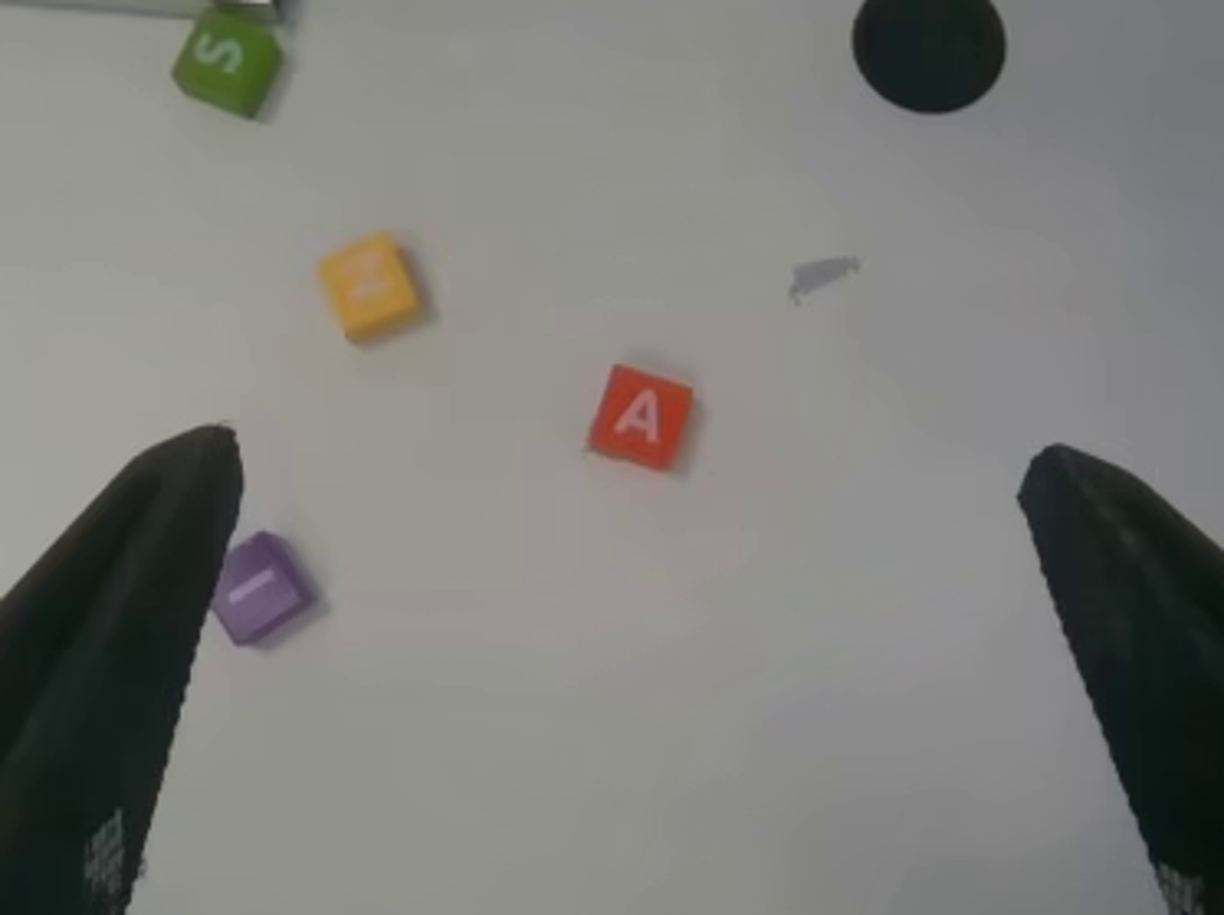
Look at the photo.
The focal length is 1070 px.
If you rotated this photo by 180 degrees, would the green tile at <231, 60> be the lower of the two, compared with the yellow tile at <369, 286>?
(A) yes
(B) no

A

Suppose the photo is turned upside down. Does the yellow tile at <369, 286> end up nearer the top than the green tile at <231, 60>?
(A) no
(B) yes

B

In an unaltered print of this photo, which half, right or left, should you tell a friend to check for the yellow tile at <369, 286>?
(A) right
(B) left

B

